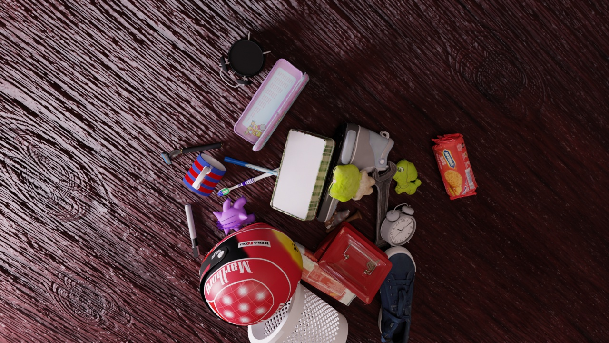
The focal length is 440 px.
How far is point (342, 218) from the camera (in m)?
1.10
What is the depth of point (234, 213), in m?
1.06
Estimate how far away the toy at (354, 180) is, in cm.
101.6
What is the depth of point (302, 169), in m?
1.03
